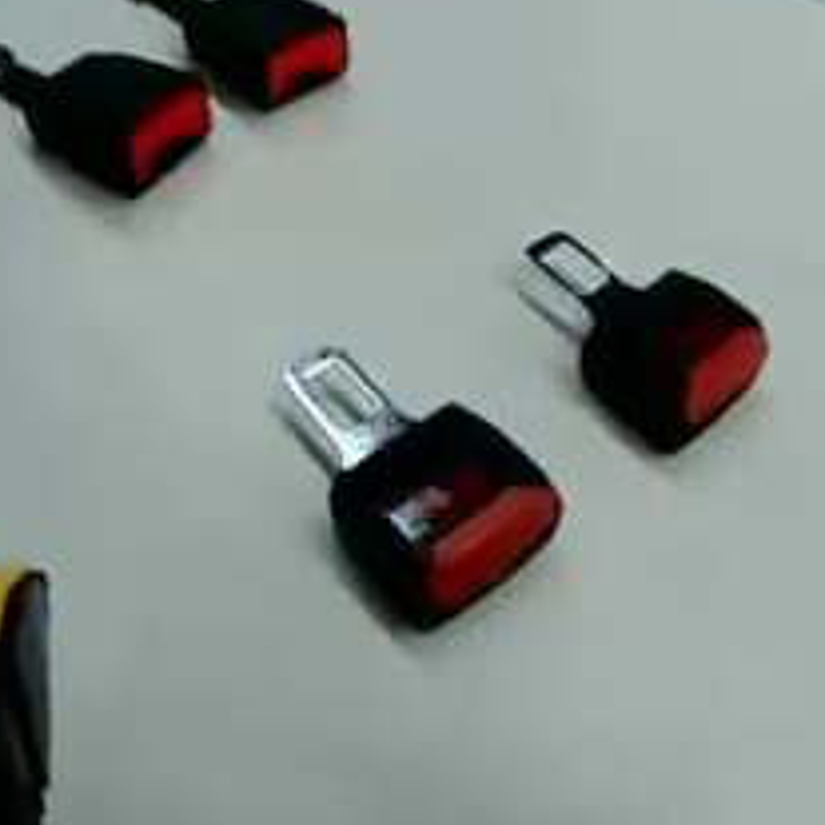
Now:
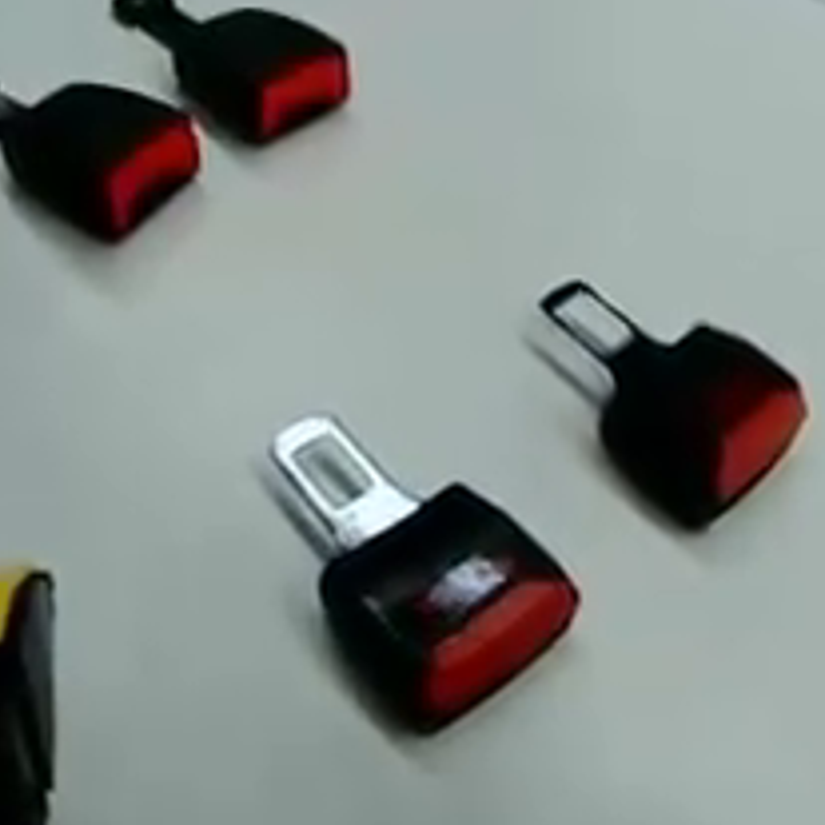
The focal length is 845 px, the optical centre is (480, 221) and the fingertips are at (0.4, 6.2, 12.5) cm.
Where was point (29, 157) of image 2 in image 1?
[50, 121]
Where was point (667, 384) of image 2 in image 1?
[640, 322]
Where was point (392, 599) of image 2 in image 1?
[395, 508]
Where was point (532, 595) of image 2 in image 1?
[521, 501]
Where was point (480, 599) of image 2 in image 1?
[475, 504]
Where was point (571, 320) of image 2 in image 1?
[555, 266]
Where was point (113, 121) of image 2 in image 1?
[131, 87]
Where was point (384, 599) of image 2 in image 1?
[387, 508]
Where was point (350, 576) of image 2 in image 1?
[356, 488]
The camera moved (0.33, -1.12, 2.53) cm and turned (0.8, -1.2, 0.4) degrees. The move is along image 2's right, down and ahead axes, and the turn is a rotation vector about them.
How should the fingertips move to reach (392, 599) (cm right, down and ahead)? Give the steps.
Same point in image 1: (395, 508)
Lens distortion: too large to triangulate
Depth by eye: about 17.6 cm
Right of the camera: about -2.0 cm
Down from the camera: about 8.5 cm
From the fingertips = (right, down, depth) - fingertips = (-2.0, 8.5, 17.6) - (0.4, 6.2, 12.5) = (-2.4, 2.3, 5.1) cm
If I closed now, would that point be between the fingertips? no
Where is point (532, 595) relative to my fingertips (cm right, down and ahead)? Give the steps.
Same point in image 1: (521, 501)
Lens distortion: too large to triangulate
Depth by eye: about 18.1 cm
Right of the camera: about 1.2 cm
Down from the camera: about 8.6 cm
From the fingertips = (right, down, depth) - fingertips = (1.2, 8.6, 18.1) - (0.4, 6.2, 12.5) = (0.8, 2.4, 5.6) cm
If I closed now, would that point be between the fingertips? no
